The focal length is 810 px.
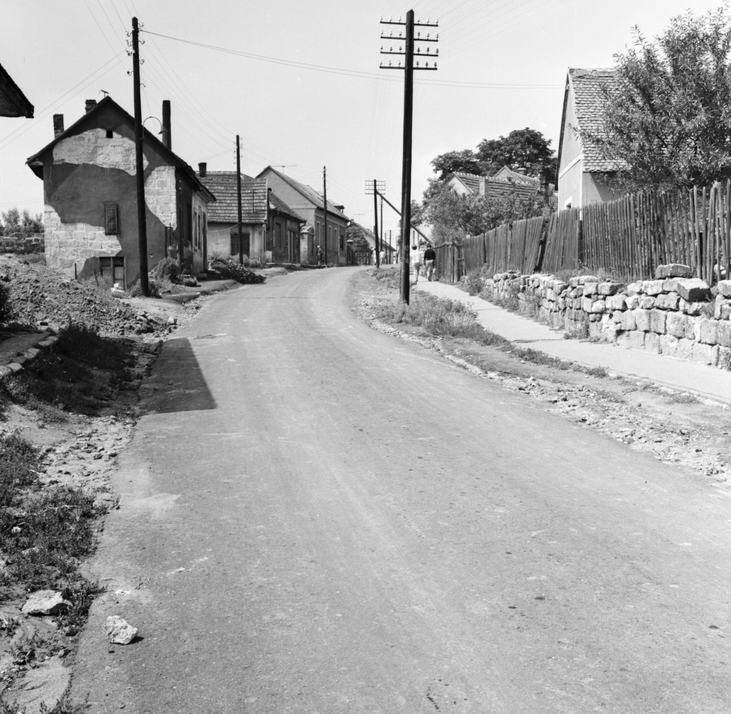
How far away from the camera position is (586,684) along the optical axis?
3.39m

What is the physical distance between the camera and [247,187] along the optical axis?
5853cm

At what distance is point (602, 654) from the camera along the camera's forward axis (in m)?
3.64

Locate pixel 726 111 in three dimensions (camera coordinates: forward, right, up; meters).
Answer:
(17.14, 7.67, 5.21)

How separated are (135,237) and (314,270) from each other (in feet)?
71.3

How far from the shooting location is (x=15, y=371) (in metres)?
9.32

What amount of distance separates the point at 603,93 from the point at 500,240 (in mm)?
7003

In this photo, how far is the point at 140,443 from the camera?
25.3 feet

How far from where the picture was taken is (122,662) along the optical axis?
363 cm

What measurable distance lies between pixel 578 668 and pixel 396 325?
52.4 feet

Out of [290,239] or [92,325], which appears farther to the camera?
[290,239]

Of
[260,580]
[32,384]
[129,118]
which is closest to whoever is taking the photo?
[260,580]

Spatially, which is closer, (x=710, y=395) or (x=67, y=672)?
(x=67, y=672)

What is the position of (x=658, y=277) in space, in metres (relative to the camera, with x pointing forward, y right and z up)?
(13.35, 4.86, 1.31)

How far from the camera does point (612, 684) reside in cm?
339

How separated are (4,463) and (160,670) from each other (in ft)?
11.5

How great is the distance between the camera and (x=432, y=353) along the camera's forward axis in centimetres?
1465

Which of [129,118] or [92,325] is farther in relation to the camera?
[129,118]

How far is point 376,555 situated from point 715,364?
8332mm

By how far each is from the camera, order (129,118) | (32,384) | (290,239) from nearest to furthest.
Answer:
(32,384)
(129,118)
(290,239)

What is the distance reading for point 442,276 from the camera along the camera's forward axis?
40.3 meters

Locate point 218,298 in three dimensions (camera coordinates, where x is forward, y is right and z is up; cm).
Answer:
(2705, -490, 195)

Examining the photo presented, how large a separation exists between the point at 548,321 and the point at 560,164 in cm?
1669
